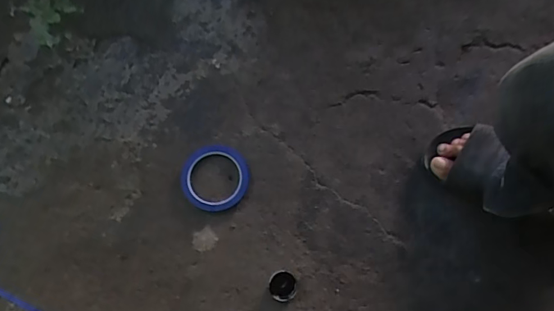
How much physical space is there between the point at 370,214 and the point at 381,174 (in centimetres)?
6.4

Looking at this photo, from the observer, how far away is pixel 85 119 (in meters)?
0.688

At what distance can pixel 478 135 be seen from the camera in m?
0.627

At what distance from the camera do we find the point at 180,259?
636 millimetres

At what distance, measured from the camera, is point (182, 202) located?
2.145 feet

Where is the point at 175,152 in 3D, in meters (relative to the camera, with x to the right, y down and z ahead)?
(-0.158, -0.005, 0.667)

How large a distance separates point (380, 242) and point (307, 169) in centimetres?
15.1

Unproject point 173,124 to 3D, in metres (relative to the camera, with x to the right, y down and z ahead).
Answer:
(-0.163, -0.049, 0.681)

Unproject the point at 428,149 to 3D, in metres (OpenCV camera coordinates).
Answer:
(0.230, -0.010, 0.652)

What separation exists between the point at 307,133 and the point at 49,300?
45.3cm

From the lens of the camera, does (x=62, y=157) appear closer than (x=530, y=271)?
No

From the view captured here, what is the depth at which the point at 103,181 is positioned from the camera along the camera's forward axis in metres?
0.665

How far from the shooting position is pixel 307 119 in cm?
67.4

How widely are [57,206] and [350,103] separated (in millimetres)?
480

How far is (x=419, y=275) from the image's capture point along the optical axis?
62.0 cm

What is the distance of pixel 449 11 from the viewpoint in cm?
70.9

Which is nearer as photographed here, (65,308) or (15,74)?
(65,308)

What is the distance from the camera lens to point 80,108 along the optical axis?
69.1 cm

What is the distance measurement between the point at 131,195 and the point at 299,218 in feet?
0.846

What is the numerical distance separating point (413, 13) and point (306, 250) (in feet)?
1.341
